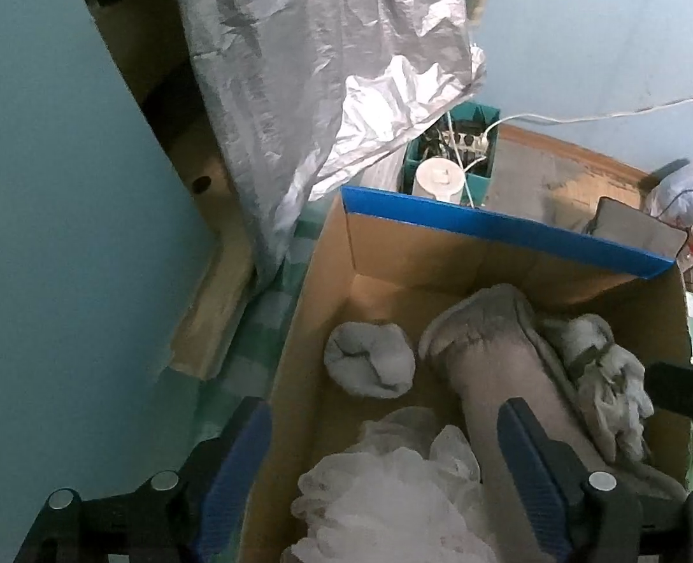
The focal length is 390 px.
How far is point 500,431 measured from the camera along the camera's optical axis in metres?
0.104

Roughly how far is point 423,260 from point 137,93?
0.877 ft

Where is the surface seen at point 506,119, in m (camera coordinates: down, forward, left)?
(-0.558, 1.165, -0.529)

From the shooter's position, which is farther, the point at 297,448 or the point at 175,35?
the point at 175,35

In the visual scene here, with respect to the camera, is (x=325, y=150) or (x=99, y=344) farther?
(x=325, y=150)

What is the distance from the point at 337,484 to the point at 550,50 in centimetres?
122.7

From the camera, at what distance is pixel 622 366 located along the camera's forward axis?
17.1cm

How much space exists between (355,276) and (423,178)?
2.220ft

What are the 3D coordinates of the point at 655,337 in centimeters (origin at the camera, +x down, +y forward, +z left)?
(3.4, 19.2, -19.8)

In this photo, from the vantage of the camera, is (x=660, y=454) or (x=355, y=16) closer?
(x=660, y=454)

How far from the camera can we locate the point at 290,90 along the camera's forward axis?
10.36 inches

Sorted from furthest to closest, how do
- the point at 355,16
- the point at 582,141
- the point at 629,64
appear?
the point at 582,141 > the point at 629,64 > the point at 355,16

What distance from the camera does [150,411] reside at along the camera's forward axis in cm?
25.1

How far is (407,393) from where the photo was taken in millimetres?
267

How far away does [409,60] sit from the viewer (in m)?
0.379

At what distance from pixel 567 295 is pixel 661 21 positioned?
107.6 centimetres

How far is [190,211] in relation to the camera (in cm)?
25.3

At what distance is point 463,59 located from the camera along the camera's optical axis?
388 mm

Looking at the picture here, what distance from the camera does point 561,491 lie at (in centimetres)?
6.5

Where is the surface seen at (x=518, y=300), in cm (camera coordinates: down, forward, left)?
(1.2, 24.5, -11.5)

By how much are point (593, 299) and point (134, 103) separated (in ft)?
1.062

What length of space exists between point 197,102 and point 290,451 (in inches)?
13.67

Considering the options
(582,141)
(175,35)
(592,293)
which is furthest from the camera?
(582,141)
